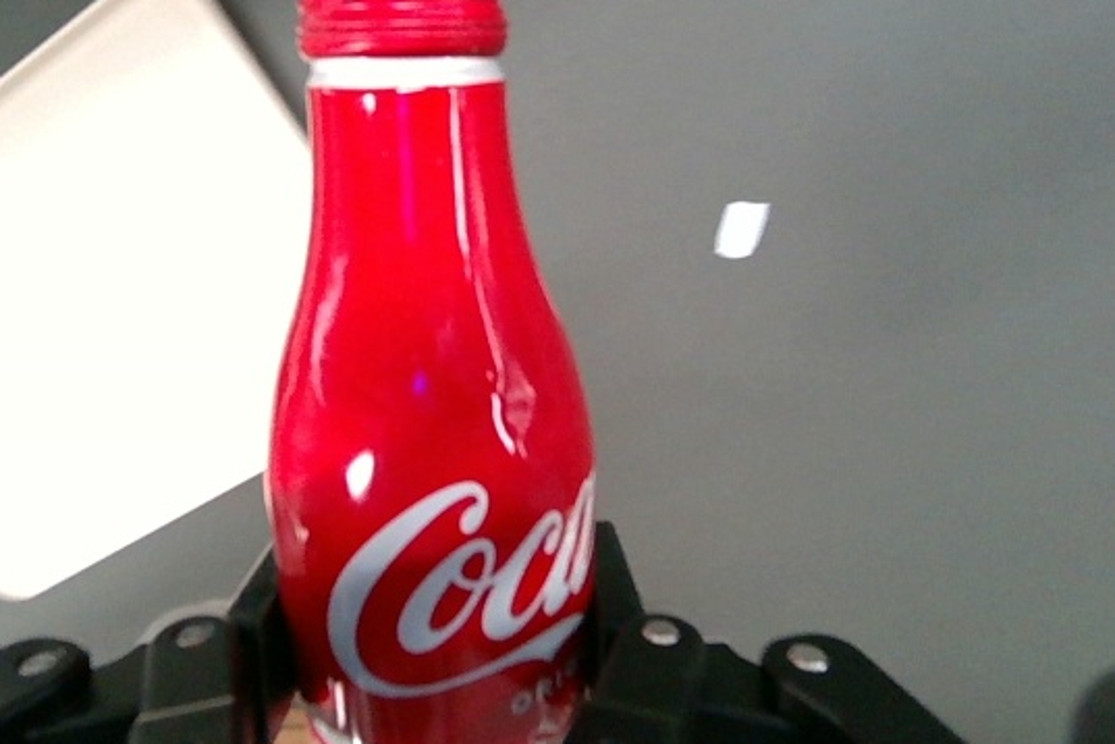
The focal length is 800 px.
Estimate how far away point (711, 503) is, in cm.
47.8
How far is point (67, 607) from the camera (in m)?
0.56
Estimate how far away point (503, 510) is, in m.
0.10
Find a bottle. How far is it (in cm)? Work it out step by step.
Position in the image: (430, 470)
Endpoints: (287, 342), (567, 342)
Apparent size = 567 − 287 = 280 px
True size ≈ 3.8 cm
Distance from the camera = focal length × true size ÷ apparent size = 800 × 3.8 ÷ 280 = 10.9 cm
